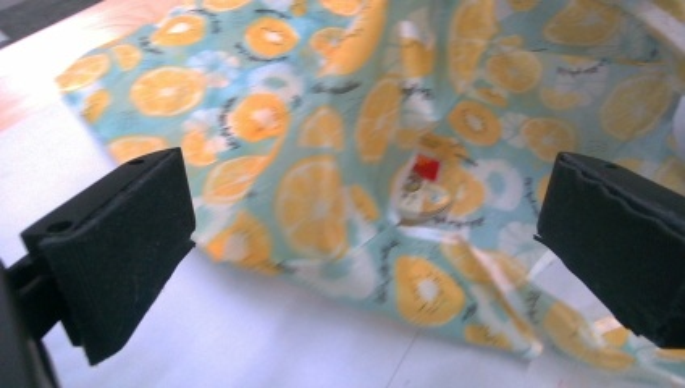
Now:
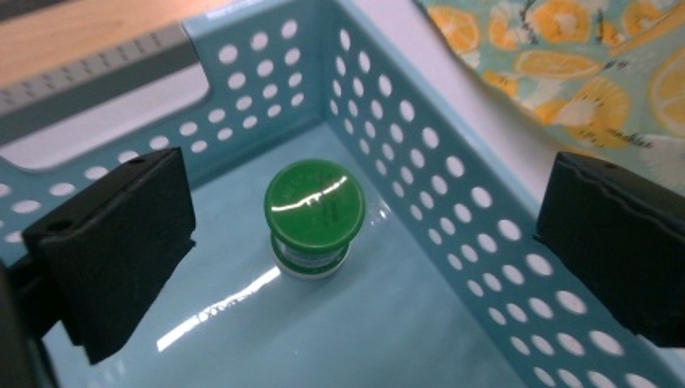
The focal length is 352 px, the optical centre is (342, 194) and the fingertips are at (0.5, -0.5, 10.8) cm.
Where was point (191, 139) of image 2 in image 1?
out of view
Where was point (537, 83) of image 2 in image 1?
[212, 211]
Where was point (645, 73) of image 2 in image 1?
[270, 202]
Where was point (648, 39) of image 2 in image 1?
[266, 168]
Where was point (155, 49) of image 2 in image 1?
out of view
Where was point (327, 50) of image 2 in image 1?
out of view
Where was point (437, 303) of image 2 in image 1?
out of view
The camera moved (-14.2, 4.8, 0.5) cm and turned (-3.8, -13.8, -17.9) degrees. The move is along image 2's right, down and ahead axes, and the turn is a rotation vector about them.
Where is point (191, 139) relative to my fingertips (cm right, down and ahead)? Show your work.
Same point in image 1: out of view, so can't triangulate
Depth ≈ 17.8 cm
Right of the camera = (x - centre x) * depth / focal length = (191 - 342) * 17.8 / 352 = -7.6 cm
Down from the camera = (y - centre y) * depth / focal length = (139 - 194) * 17.8 / 352 = -2.8 cm
Offset = (right, down, depth) - fingertips = (-7.6, -2.8, 17.8) - (0.5, -0.5, 10.8) = (-8.1, -2.3, 7.0) cm
Between the fingers? no
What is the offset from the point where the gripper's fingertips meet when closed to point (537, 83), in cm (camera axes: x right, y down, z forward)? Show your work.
Same point in image 1: (212, 211)
Lens distortion: small
Corrected for the turn = (212, 211) rotated by (3.8, 13.8, 17.9) degrees = (305, 162)
Parallax in x = 305 - 537 = -232 px
Pixels from centre = 305 - 342 = -37 px
Depth = (focal length * move right - pixels from centre * move ahead) / parallax = (352 * (-14.2) - (-37) * 0.5) / (-232) = (-4998.4 - (-18.5)) / (-232) = -4979.9 / (-232) = 21.5 cm
Right of the camera = (x - centre x) * depth / focal length = (537 - 342) * 21.5 / 352 = 11.9 cm
Down from the camera = (y - centre y) * depth / focal length = (83 - 194) * 21.5 / 352 = -6.8 cm
Offset = (right, down, depth) - fingertips = (11.9, -6.8, 21.5) - (0.5, -0.5, 10.8) = (11.4, -6.3, 10.7) cm
Between the fingers? no
